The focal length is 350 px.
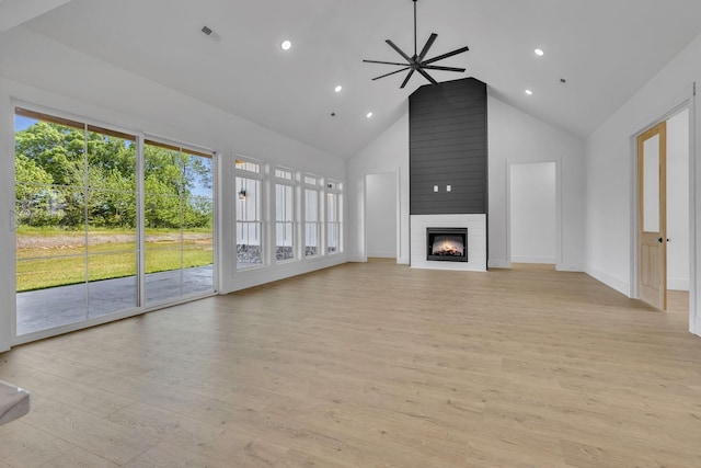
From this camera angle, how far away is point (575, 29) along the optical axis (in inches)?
156

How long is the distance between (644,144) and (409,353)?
4555mm

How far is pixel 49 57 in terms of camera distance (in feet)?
11.1

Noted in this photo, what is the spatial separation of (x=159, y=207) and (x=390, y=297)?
11.3ft

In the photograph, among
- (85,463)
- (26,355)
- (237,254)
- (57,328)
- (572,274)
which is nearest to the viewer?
(85,463)

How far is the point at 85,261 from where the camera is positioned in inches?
150

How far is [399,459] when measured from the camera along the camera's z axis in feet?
5.24

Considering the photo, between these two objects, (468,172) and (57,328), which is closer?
(57,328)

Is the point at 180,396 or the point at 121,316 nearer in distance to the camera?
the point at 180,396

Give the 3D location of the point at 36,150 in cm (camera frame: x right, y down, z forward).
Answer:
(-309, -82, 343)

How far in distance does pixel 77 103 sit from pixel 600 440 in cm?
508

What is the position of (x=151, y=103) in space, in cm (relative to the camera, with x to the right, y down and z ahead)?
(-251, -164, 439)

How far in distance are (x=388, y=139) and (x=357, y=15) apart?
439cm

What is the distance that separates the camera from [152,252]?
4.55 metres

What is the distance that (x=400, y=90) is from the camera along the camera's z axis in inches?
311

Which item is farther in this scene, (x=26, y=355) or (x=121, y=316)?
(x=121, y=316)

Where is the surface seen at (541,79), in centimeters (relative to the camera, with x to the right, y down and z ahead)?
(317, -256, 577)

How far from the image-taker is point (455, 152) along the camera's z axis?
8156mm

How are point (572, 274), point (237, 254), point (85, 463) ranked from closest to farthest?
point (85, 463) → point (237, 254) → point (572, 274)

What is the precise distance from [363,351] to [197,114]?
164 inches

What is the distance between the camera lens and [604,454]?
162cm

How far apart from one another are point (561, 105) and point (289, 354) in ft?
21.6

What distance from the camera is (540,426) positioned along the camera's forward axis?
1.85m
